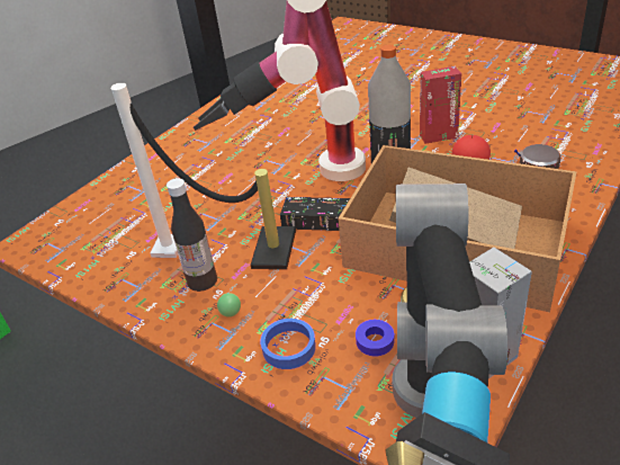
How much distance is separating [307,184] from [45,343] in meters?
1.48

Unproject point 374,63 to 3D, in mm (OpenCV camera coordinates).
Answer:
(197, -518, 1914)

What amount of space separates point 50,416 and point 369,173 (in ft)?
4.99

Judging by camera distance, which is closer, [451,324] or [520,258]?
[451,324]

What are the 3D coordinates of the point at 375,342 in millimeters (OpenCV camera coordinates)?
(107, 182, 1037)

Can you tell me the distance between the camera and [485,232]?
3.650 ft

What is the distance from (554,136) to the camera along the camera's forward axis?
4.918ft

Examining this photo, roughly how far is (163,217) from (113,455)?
108.6 cm

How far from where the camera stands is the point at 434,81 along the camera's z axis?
1.43 m

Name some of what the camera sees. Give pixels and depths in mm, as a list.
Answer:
- bottle (190, 240): 1122 mm

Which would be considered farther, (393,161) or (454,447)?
(393,161)

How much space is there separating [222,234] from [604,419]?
135.4 cm

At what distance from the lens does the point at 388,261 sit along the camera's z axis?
3.791 feet

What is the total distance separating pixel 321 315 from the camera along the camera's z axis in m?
1.12

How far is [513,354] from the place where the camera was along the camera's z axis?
3.254 ft

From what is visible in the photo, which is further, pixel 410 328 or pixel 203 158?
pixel 203 158

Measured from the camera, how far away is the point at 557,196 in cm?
122.1

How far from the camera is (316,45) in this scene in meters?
1.25
